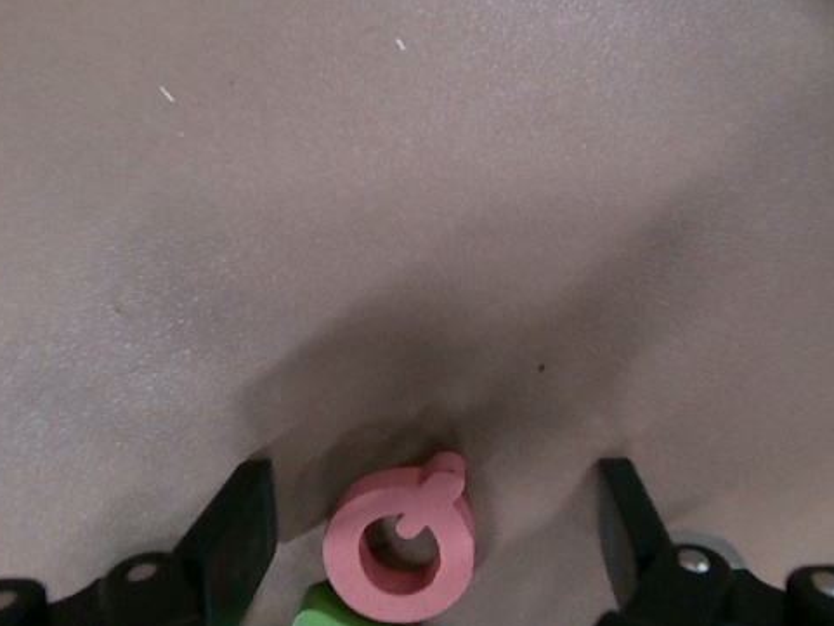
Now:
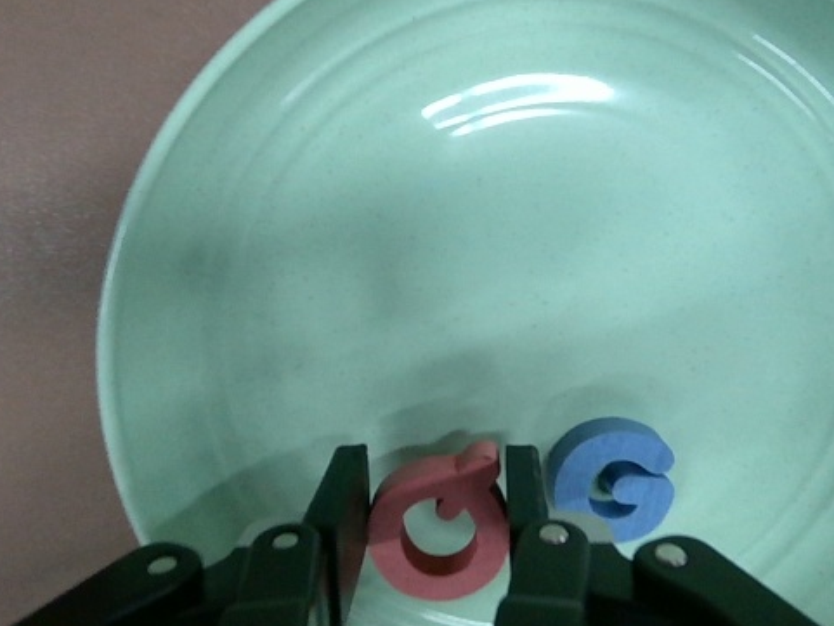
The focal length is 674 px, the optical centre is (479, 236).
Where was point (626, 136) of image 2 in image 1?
out of view
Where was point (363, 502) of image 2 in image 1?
on the gripper
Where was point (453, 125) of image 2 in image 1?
out of view
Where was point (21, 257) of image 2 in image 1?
out of view
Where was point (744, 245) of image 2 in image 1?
out of view
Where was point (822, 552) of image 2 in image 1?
out of view
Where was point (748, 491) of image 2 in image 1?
out of view
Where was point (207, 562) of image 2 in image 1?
on the gripper
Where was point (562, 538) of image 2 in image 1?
on the gripper
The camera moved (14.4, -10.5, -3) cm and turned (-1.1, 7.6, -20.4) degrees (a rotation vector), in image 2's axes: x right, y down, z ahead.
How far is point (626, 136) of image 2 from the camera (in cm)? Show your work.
In image 1: out of view, so can't triangulate
Depth ≈ 15.7 cm
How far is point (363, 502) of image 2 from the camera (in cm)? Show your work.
In image 1: it moves with the camera, so can't triangulate
Depth ≈ 14.9 cm
